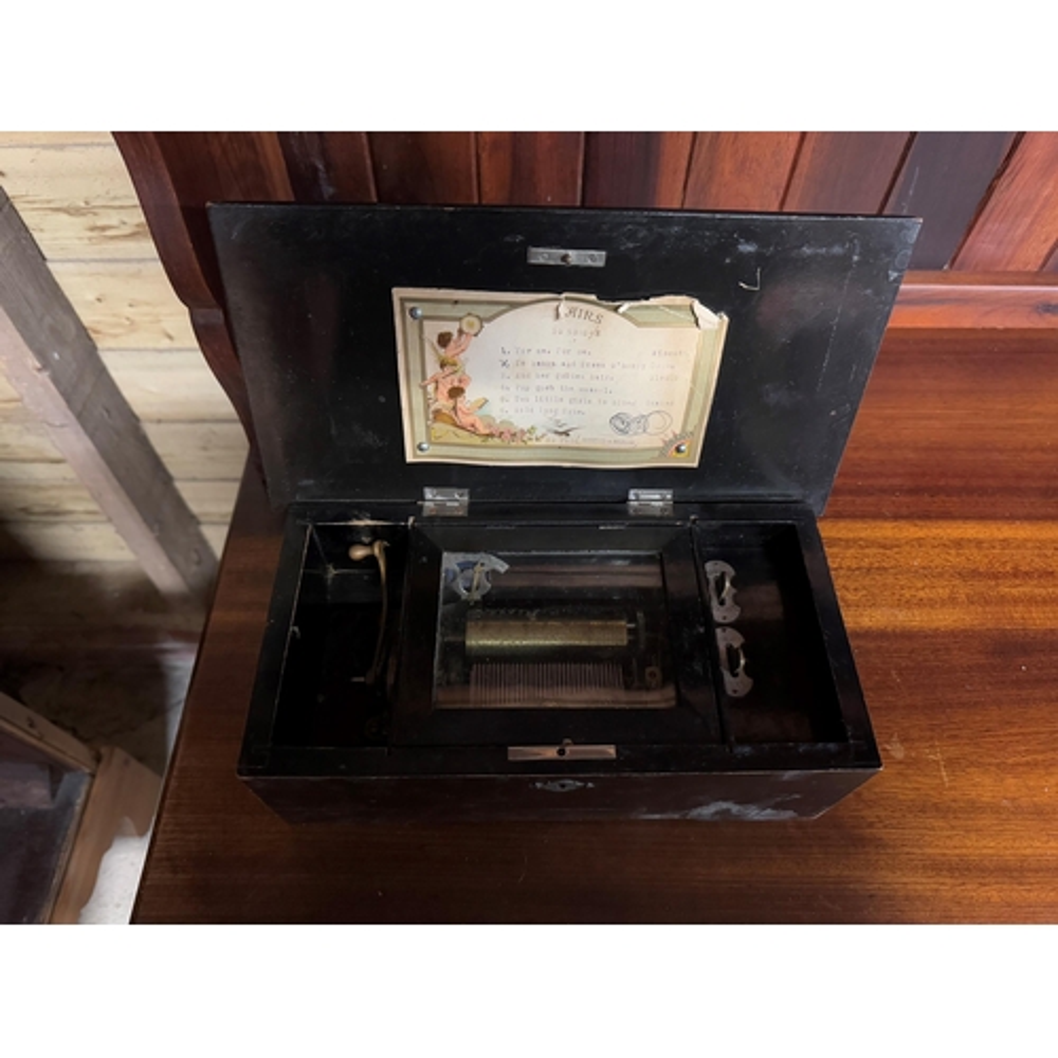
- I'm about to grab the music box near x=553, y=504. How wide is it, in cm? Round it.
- about 38 centimetres
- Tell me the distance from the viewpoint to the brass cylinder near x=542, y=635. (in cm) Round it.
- about 94 centimetres
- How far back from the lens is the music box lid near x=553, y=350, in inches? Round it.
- about 35 inches
